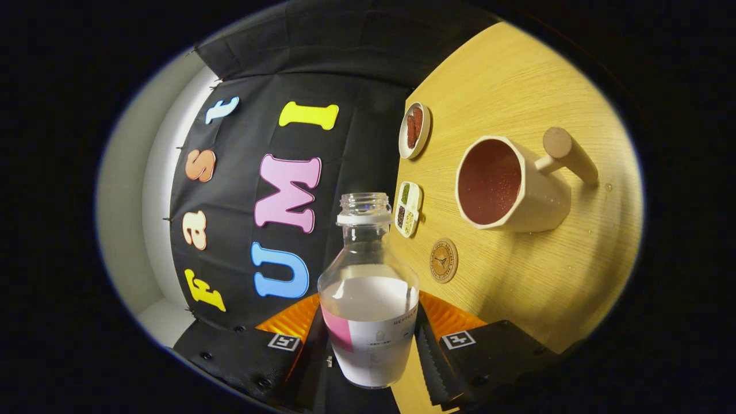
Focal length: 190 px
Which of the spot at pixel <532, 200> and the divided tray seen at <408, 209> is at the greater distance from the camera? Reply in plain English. In terms of distance to the camera, between the spot at pixel <532, 200> and the divided tray seen at <408, 209> the larger belongs to the divided tray seen at <408, 209>.
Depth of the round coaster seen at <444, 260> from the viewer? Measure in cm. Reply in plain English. The camera sees the round coaster seen at <444, 260> at a depth of 34.3 cm.
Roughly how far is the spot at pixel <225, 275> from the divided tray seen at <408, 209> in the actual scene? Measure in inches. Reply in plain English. The spot at pixel <225, 275> and the divided tray seen at <408, 209> are 37.4 in apart.
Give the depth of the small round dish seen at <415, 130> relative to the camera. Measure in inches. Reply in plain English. The small round dish seen at <415, 130> sits 22.8 in from the camera.
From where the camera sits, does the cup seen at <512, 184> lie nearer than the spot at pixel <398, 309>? No.
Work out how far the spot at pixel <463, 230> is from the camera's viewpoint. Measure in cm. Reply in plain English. The depth of the spot at pixel <463, 230> is 31.5 cm.
